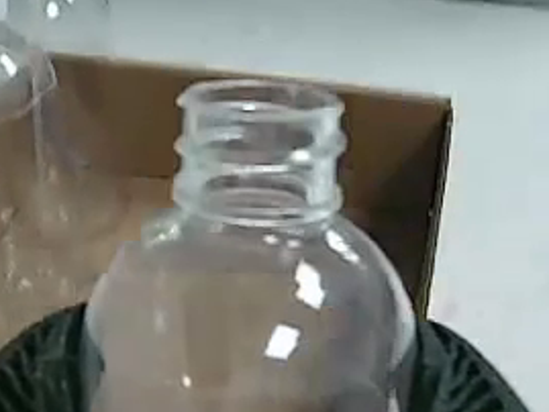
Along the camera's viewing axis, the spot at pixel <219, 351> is 11.7 cm out.
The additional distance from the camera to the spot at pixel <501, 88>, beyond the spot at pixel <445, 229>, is 6.6 cm.
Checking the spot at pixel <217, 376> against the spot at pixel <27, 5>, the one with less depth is the spot at pixel <217, 376>.
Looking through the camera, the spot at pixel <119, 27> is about 44.8 cm away.
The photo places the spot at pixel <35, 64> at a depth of 25.7 cm.
